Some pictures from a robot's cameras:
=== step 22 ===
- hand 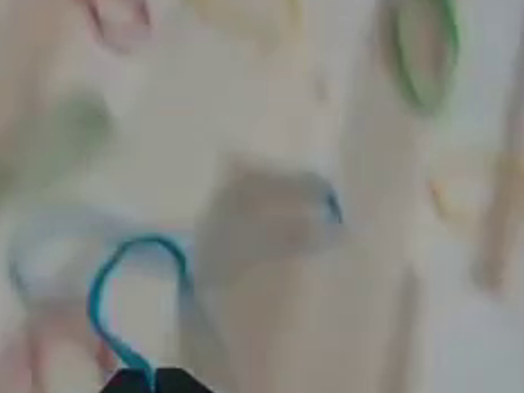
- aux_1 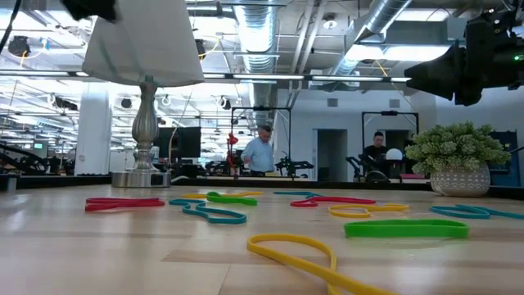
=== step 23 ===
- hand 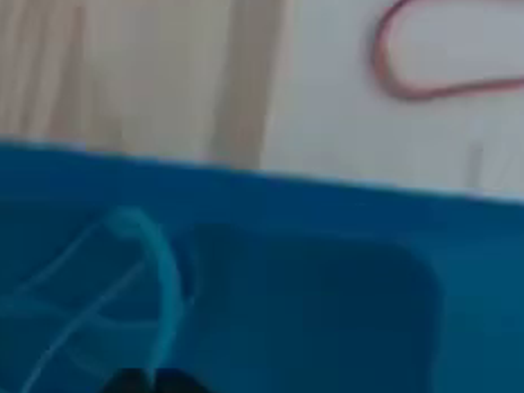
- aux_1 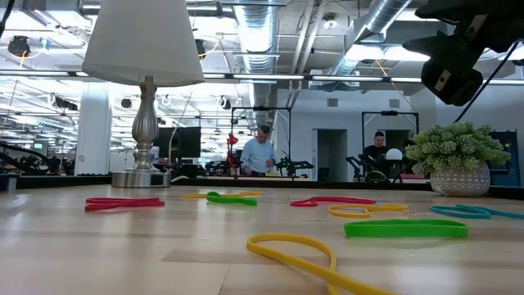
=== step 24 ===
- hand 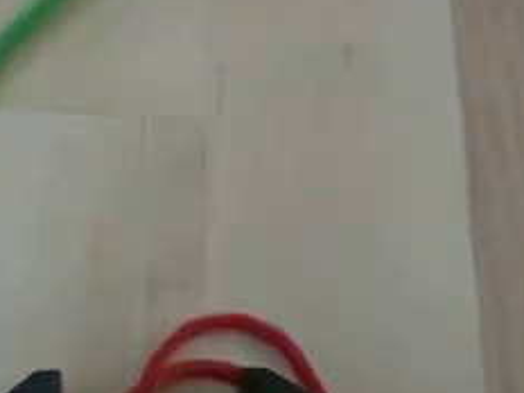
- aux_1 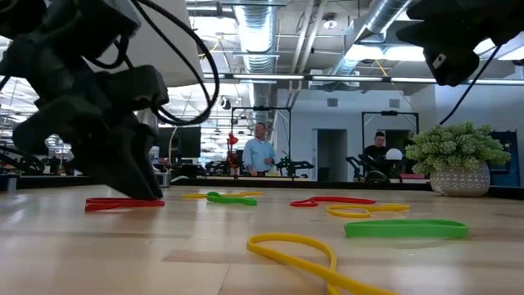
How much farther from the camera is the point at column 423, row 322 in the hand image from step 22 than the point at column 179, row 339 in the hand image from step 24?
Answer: 0.223 m
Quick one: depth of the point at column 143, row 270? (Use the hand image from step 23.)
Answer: approx. 0.211 m
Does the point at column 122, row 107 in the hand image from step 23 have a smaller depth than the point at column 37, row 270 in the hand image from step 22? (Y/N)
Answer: Y
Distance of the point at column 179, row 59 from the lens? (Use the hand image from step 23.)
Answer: approx. 0.218 m
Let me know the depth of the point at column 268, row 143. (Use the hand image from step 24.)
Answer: approx. 0.132 m
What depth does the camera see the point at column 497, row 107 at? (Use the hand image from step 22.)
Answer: approx. 0.394 m
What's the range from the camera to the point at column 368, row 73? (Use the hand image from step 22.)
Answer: approx. 0.381 m
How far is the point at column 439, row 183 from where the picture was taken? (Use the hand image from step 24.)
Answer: approx. 0.135 m
